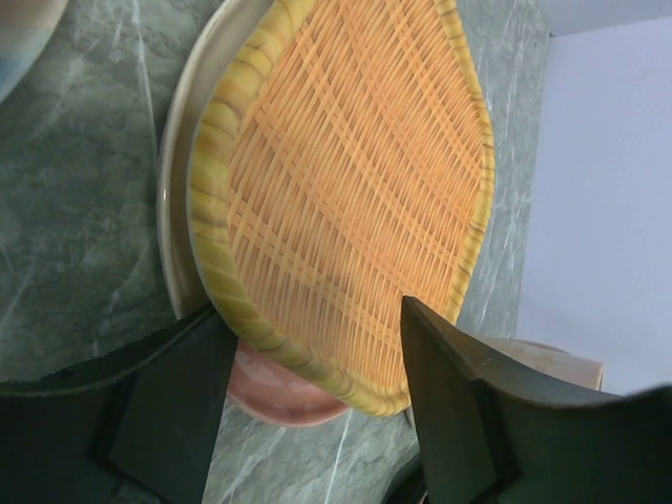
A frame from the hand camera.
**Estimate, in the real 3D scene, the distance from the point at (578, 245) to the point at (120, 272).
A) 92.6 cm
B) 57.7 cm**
B

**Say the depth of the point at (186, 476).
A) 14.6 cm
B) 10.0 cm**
B

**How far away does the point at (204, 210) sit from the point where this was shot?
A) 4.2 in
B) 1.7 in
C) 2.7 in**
A

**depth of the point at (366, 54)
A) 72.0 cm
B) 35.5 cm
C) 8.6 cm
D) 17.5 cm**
D

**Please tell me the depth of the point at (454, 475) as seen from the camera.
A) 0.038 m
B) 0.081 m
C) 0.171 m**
B

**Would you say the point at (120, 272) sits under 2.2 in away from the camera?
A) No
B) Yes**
A

